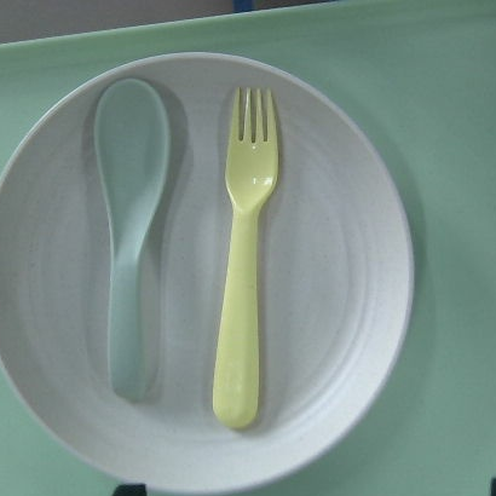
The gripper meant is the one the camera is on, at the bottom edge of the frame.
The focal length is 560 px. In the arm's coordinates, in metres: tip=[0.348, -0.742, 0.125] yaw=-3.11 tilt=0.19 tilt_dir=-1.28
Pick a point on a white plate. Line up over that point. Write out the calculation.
White plate: pixel (336, 269)
Spot straight below the gripper: (312, 433)
Offset right in the picture ≈ 0.014 m
Offset up in the picture ≈ 0.078 m
Picture right, in the arm's axes = (cos(yaw), sin(yaw)) = (cos(-3.11), sin(-3.11)) = (-1.000, -0.032)
Picture up, in the arm's axes = (-sin(yaw), cos(yaw)) = (0.032, -1.000)
Move = offset right × picture right + offset up × picture up = 0.014 × (-1.000, -0.032) + 0.078 × (0.032, -1.000) = (-0.012, -0.078) m
Goal = tip + move = (0.348, -0.742) + (-0.012, -0.078) = (0.336, -0.820) m
Length of the move = √((-0.012)² + (-0.078)²) = 0.079 m
Already lined up (within 0.02 m)? 0.079 ≥ 0.02, so no
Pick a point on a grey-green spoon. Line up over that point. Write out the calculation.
Grey-green spoon: pixel (132, 139)
Spot straight below the gripper: (312, 433)
Offset right in the picture ≈ -0.083 m
Offset up in the picture ≈ 0.142 m
Picture right, in the arm's axes = (cos(yaw), sin(yaw)) = (cos(-3.11), sin(-3.11)) = (-1.000, -0.032)
Picture up, in the arm's axes = (-sin(yaw), cos(yaw)) = (0.032, -1.000)
Move = offset right × picture right + offset up × picture up = -0.083 × (-1.000, -0.032) + 0.142 × (0.032, -1.000) = (0.088, -0.139) m
Goal = tip + move = (0.348, -0.742) + (0.088, -0.139) = (0.436, -0.881) m
Length of the move = √(0.088² + (-0.139)²) = 0.165 m
Already lined up (within 0.02 m)? 0.165 ≥ 0.02, so no
